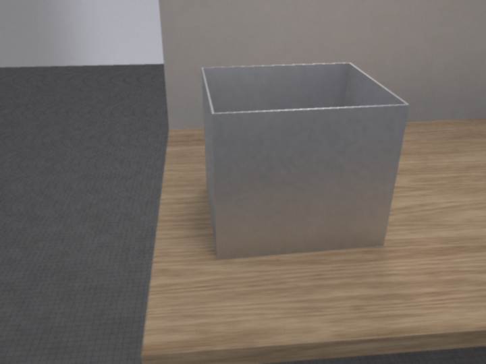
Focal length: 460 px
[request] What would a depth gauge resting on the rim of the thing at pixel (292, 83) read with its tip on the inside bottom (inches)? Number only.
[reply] 8
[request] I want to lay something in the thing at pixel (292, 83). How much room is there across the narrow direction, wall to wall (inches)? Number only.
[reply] 8
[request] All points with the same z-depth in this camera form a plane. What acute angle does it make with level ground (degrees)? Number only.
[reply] 62
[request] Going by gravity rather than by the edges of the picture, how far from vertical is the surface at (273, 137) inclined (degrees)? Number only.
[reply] 0
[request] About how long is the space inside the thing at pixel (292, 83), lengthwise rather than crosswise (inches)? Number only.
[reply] 9
